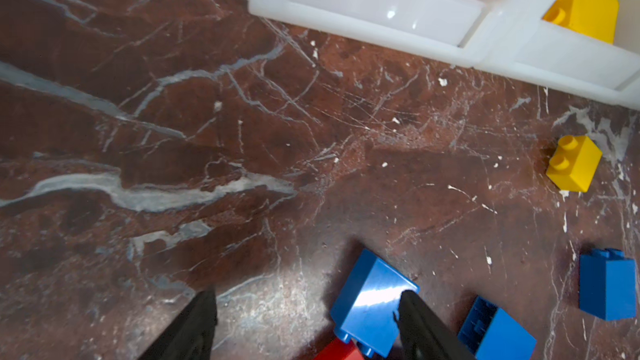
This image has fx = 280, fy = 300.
**Measuring each object's horizontal distance from the right edge of the image, which is closer, the blue lego at pixel x=363, y=311 or the blue brick at pixel x=499, y=341?**
The blue brick.

**In a per-half count of items, which half's total, left or right, does the blue brick at pixel x=499, y=341 add to?**
Right.

